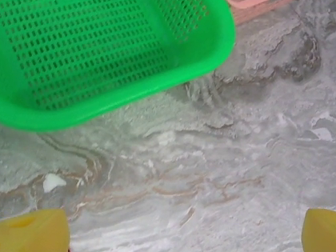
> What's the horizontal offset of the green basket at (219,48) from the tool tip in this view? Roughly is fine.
right by 35 mm
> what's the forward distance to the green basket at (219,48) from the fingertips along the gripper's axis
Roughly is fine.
253 mm
